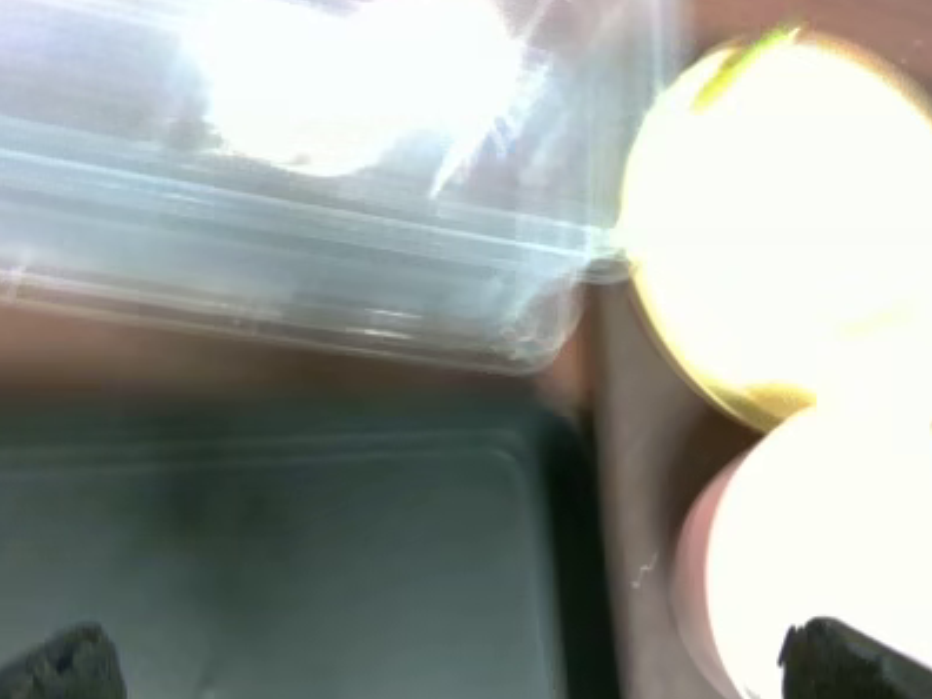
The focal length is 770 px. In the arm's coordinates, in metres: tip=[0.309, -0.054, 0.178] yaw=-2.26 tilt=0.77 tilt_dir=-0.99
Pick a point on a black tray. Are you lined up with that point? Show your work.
Black tray: at (328, 561)
Spot straight below the gripper: (293, 620)
Gap right in the image ≈ 0.011 m
Gap up in the image ≈ 0.020 m
Image right, in the arm's axes = (cos(yaw), sin(yaw)) = (cos(-2.26), sin(-2.26)) = (-0.636, -0.772)
Image up, in the arm's axes = (-sin(yaw), cos(yaw)) = (0.772, -0.636)
Move = gap right × image right + gap up × image up = 0.011 × (-0.636, -0.772) + 0.020 × (0.772, -0.636) = (0.008, -0.021) m
Goal = tip + move = (0.309, -0.054) + (0.008, -0.021) = (0.317, -0.075) m
Length of the move = √(0.008² + (-0.021)²) = 0.022 m
Lined up (within 0.02 m)? 0.022 ≥ 0.02, so no
